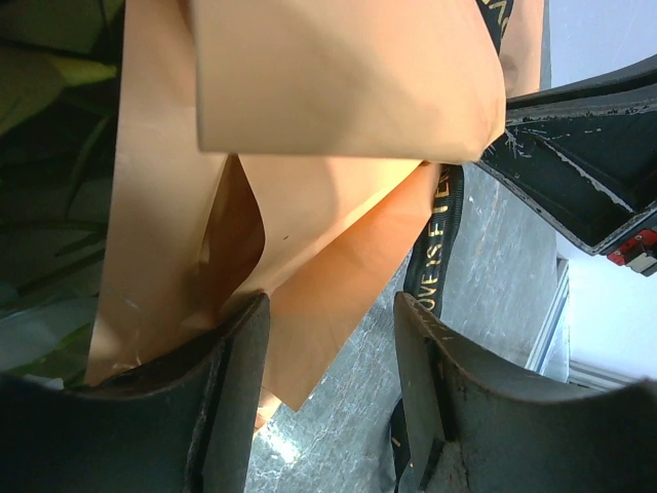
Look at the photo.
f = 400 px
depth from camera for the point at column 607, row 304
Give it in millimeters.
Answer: 674 mm
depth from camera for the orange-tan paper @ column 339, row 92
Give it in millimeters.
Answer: 89 mm
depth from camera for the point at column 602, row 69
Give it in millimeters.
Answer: 440 mm
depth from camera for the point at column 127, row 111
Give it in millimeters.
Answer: 88 mm
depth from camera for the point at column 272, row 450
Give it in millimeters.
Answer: 189 mm
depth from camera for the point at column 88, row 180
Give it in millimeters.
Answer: 111 mm
